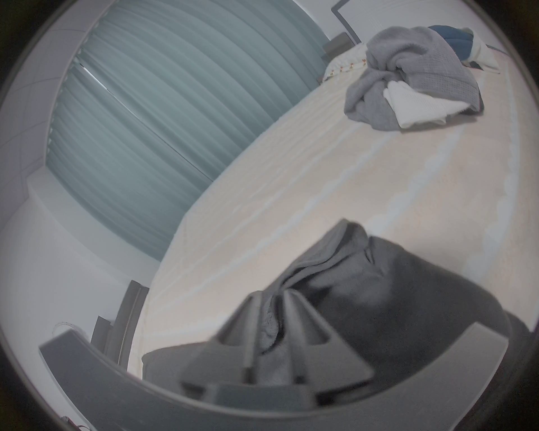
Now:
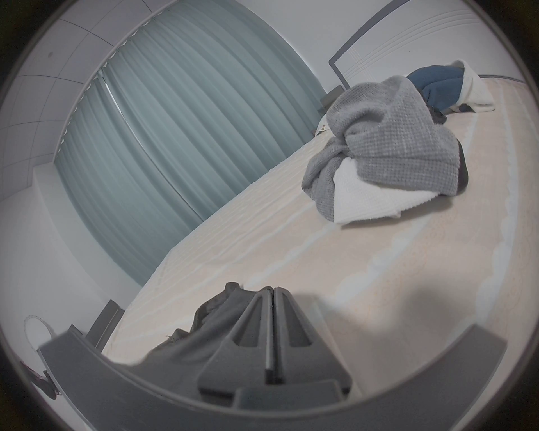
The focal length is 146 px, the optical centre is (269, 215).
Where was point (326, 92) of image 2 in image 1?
[329, 38]
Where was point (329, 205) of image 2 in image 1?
[386, 115]
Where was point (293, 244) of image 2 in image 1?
[359, 151]
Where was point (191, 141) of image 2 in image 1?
[189, 100]
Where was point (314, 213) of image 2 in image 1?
[367, 128]
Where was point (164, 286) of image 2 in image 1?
[194, 242]
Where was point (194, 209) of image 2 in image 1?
[201, 170]
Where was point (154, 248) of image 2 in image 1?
[166, 219]
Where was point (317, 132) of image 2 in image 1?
[326, 78]
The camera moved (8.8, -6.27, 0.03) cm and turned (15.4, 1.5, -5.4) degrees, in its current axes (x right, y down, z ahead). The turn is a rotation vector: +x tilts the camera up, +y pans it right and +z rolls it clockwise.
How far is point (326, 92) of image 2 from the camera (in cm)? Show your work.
Same point in image 1: (329, 38)
Lens distortion: too large to triangulate
Depth by eye ≈ 110.2 cm
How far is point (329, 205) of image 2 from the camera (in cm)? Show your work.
Same point in image 1: (386, 115)
Lens distortion: too large to triangulate
Depth by eye ≈ 16.7 cm
